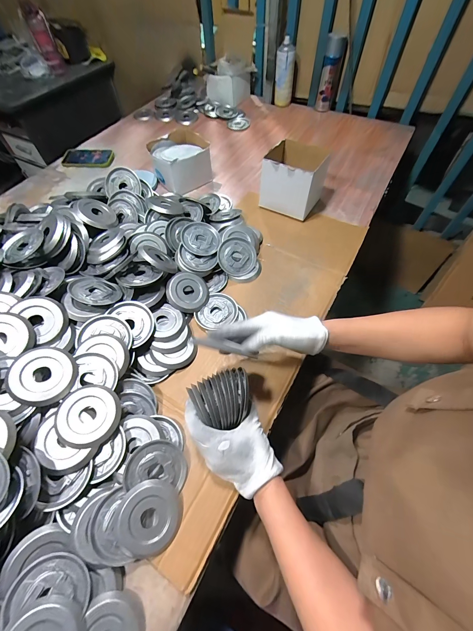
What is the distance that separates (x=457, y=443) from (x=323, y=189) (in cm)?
73.0

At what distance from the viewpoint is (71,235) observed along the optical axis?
0.533 m

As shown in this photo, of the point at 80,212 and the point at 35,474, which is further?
the point at 80,212

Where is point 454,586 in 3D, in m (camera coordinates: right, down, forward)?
(0.145, 0.180, 0.176)

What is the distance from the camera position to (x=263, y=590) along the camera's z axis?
1.331ft

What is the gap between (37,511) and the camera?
0.337 m

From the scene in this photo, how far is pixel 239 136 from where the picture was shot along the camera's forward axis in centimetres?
102.1

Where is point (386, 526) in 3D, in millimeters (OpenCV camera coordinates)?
(132, 186, 233)

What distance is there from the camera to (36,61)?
4.810ft

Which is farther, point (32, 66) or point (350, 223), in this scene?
point (32, 66)

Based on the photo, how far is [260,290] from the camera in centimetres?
56.7

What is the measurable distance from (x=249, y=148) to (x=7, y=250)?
2.655 ft

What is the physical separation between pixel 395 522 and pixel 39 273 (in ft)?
2.035

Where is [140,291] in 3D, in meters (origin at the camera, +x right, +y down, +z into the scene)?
(-0.184, -0.046, 0.505)

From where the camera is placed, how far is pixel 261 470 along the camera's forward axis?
1.144 feet

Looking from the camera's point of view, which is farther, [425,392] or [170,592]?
[170,592]

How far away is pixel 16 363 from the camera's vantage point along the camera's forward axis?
1.247 ft

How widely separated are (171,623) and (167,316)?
0.422 metres

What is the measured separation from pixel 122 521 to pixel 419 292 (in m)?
1.596

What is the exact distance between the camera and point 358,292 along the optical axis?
55.88 inches

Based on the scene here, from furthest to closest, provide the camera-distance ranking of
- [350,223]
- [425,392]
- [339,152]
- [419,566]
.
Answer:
[339,152], [350,223], [425,392], [419,566]

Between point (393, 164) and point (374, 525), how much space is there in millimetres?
982

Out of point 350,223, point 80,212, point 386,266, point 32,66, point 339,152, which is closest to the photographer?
point 80,212
